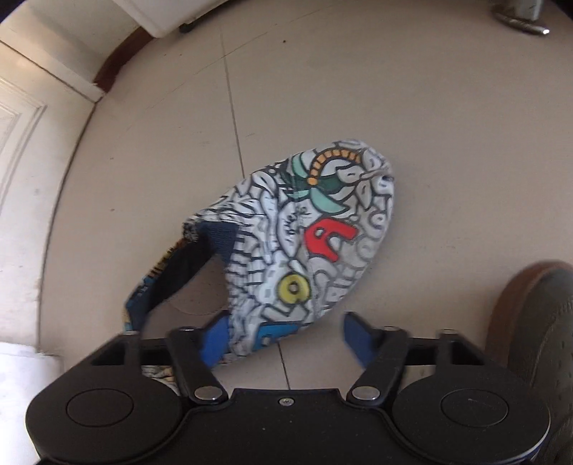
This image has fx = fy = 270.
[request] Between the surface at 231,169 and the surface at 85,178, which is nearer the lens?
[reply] Between the surface at 85,178 and the surface at 231,169, the lens is nearest to the surface at 231,169.
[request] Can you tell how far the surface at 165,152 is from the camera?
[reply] The distance between the lens and the surface at 165,152 is 31.0 cm.
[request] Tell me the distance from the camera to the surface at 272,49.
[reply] From the lens, the surface at 272,49 is about 28.5 cm away.
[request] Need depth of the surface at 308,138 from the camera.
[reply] The estimated depth of the surface at 308,138 from the camera is 21.9 cm.
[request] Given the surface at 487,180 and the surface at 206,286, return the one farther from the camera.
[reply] Of the surface at 487,180 and the surface at 206,286, the camera is farther from the surface at 206,286.
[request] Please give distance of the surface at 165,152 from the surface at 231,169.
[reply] In the real scene, the surface at 165,152 and the surface at 231,169 are separated by 13.4 cm, point to point.
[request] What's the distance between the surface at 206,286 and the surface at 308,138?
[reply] From the surface at 206,286 to the surface at 308,138 it is 15.4 cm.
